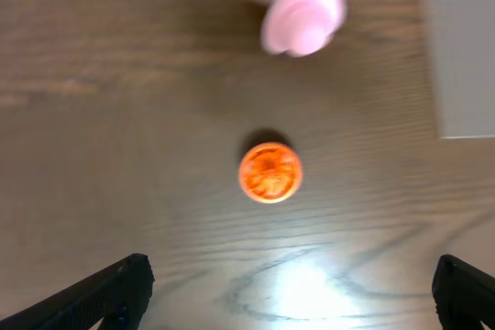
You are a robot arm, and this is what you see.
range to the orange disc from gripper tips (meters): 0.167
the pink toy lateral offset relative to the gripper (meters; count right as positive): +0.012
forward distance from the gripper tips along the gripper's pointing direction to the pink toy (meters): 0.183
